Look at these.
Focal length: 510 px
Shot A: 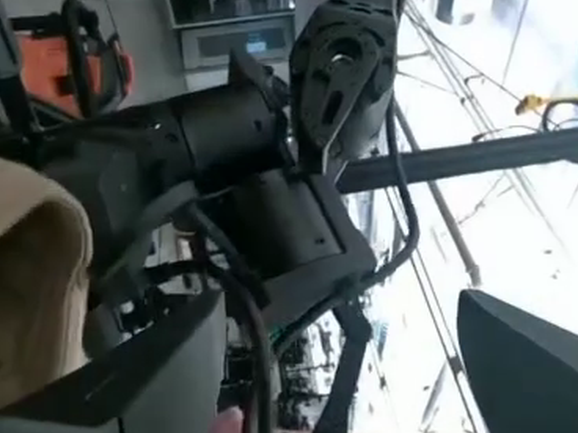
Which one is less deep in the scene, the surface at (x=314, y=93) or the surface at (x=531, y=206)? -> the surface at (x=314, y=93)
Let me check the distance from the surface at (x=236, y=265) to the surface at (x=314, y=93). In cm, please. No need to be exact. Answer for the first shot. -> approx. 10 cm
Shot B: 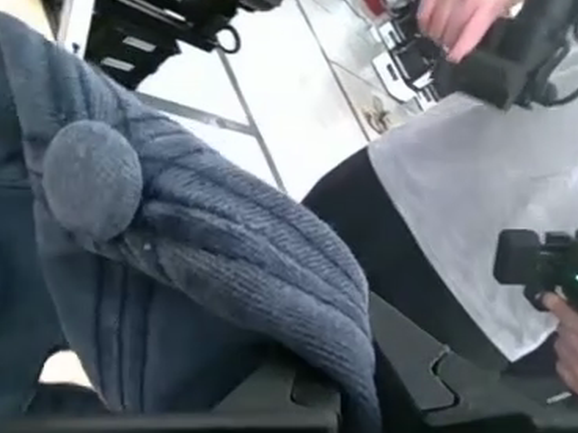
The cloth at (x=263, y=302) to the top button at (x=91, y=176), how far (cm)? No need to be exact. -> approx. 4 cm
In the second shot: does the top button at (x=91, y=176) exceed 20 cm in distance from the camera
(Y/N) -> N
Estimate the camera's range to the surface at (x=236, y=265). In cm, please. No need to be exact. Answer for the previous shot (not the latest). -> approx. 24 cm
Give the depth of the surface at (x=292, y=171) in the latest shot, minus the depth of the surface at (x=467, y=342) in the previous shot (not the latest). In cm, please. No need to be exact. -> 279 cm
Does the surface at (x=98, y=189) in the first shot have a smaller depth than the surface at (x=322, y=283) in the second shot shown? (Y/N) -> N
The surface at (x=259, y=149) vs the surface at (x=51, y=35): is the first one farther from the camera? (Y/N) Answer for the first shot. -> N
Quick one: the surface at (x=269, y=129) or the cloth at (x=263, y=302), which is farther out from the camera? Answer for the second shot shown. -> the surface at (x=269, y=129)
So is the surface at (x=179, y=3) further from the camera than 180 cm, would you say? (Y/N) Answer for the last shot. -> N
